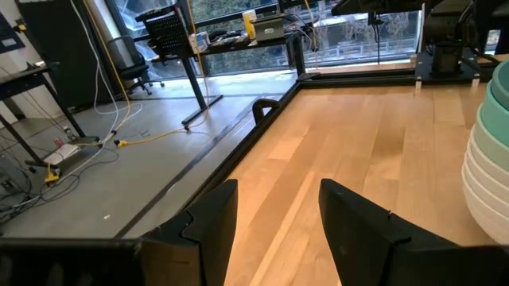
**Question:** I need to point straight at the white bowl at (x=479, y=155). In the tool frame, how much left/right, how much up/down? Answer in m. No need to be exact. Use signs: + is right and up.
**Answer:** [0.19, -0.03]

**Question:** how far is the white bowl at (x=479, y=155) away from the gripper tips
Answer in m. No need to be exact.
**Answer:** 0.22

